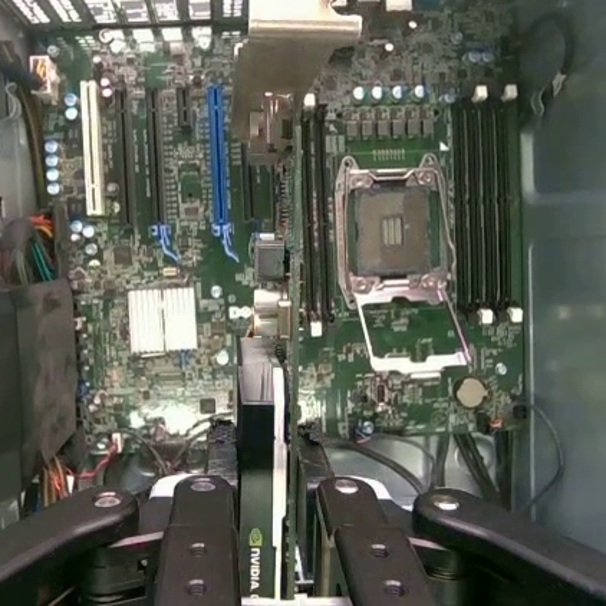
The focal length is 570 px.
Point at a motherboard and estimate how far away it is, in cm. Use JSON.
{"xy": [405, 131], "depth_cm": 38.1}
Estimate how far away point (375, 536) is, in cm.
8.5
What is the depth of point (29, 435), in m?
0.283
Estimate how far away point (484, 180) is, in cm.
38.4
